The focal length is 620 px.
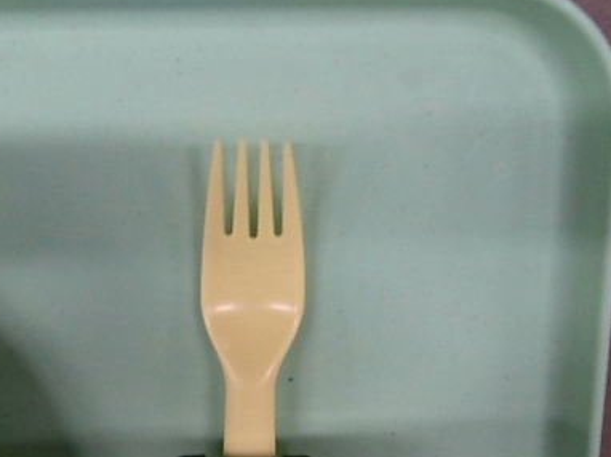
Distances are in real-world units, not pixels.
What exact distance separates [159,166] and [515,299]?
0.096 metres

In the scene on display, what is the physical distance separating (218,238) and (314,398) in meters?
0.049

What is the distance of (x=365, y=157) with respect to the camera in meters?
0.153

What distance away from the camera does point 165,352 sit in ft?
0.515

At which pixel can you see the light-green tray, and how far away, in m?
(440, 120), 0.153 m

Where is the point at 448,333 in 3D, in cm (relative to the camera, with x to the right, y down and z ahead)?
(3.7, 2.7, 15.9)

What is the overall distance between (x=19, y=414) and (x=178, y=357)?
0.046 m

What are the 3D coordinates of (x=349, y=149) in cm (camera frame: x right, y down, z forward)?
(1.1, -1.9, 15.3)

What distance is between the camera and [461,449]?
162mm

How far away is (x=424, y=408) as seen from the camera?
161 mm

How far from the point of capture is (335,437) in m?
0.161

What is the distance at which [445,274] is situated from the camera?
157mm

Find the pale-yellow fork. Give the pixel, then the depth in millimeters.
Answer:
(253,282), 151 millimeters

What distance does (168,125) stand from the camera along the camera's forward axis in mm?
151

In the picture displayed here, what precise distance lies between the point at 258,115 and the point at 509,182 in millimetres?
64

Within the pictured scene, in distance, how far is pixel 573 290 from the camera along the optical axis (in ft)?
0.516
